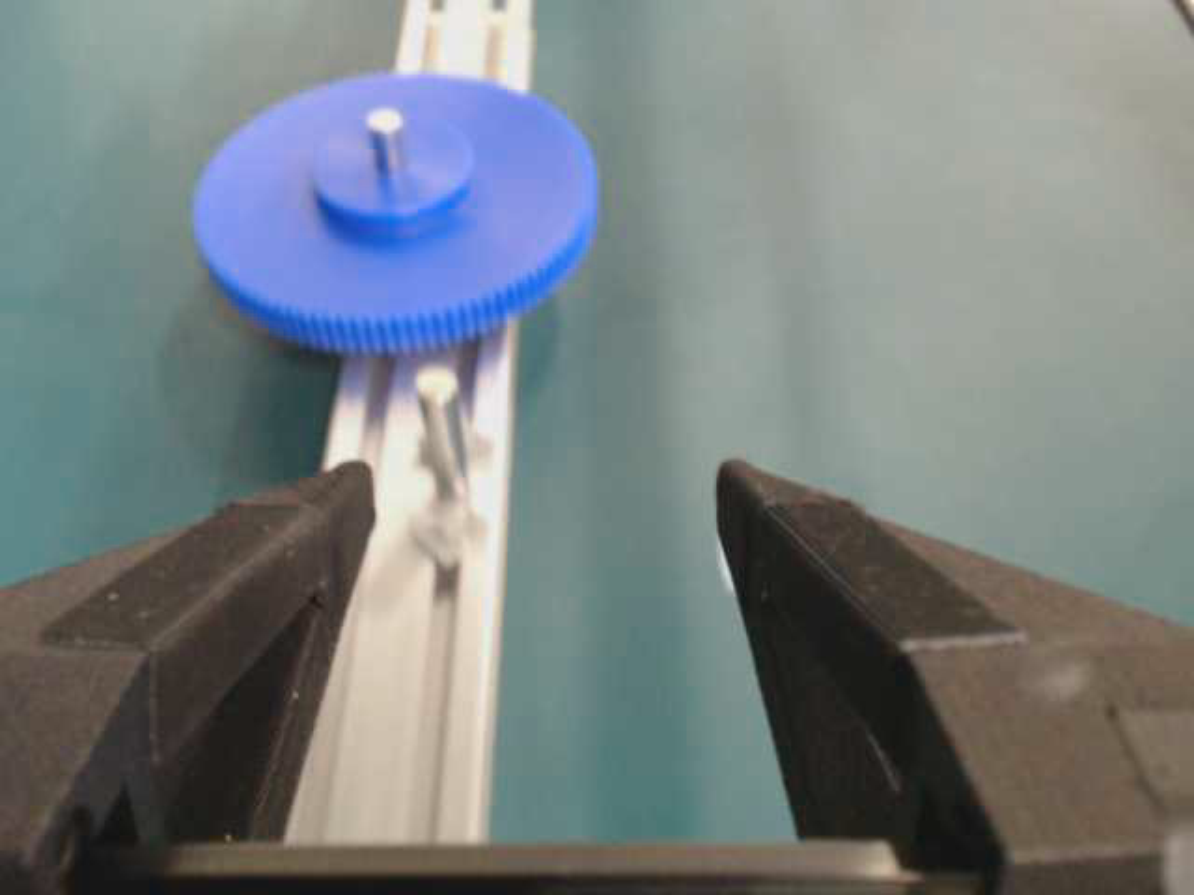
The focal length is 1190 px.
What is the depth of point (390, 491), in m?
0.391
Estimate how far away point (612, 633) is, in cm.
38.5
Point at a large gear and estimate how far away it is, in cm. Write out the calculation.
Pixel: (359, 250)
Opposite edges: (194, 214), (596, 214)
Span in the image = 596 - 194 = 402 px
True span ~ 15.1 cm
Distance = focal length * true span / span in the image = 1190 * 15.1 / 402 = 44.7 cm
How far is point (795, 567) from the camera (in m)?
0.125
